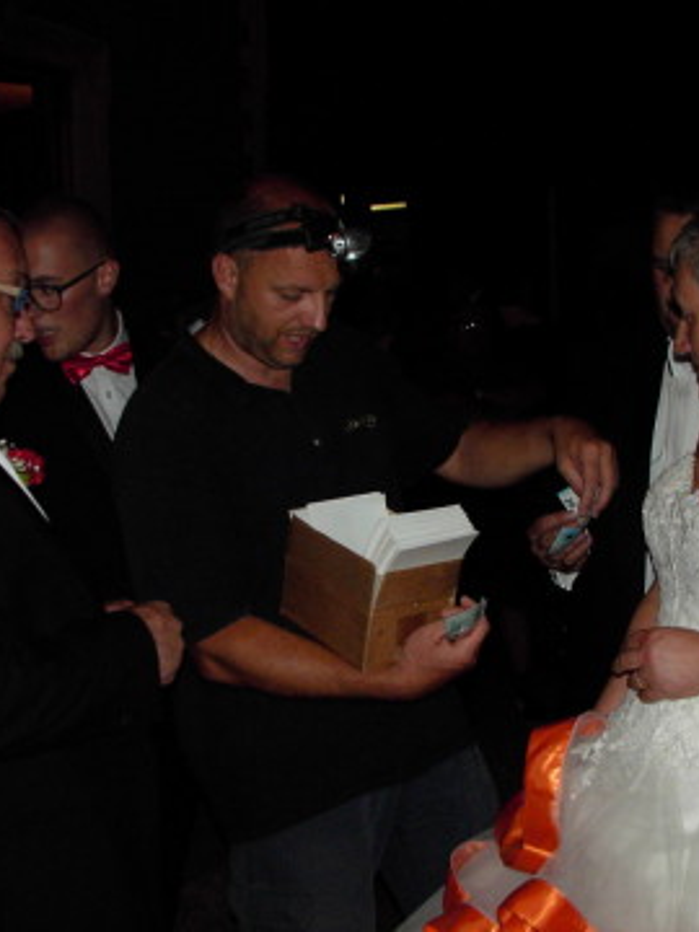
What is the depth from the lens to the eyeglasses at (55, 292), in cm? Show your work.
Edges: (29, 284), (104, 264)
Actual size across the line of sight ≈ 11.9 cm
Apparent size = √((104 - 29)² + (284 - 264)²) = 78 px
Focal length ≈ 1540 px
Depth = focal length × actual size / apparent size = 1540 × 11.9 / 78 = 234.9 cm
